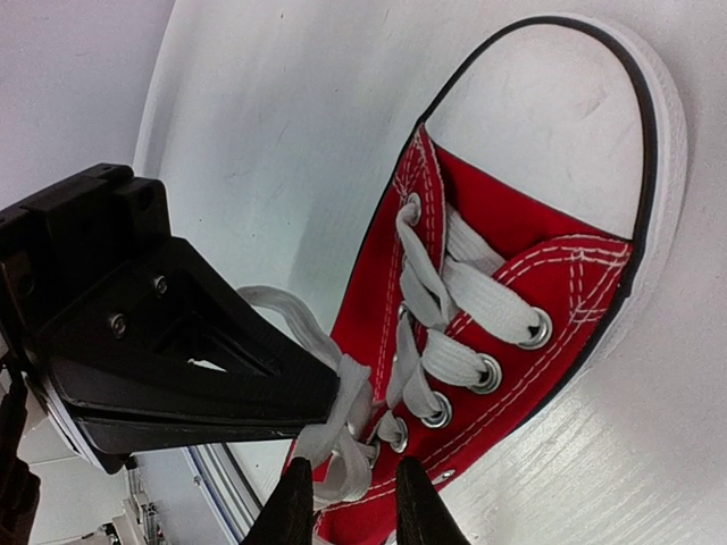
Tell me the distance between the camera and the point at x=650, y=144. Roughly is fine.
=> Estimated at 61 millimeters.
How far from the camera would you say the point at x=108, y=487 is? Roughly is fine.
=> Approximately 1310 millimeters.
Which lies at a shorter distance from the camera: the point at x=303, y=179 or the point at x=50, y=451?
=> Looks like the point at x=303, y=179.
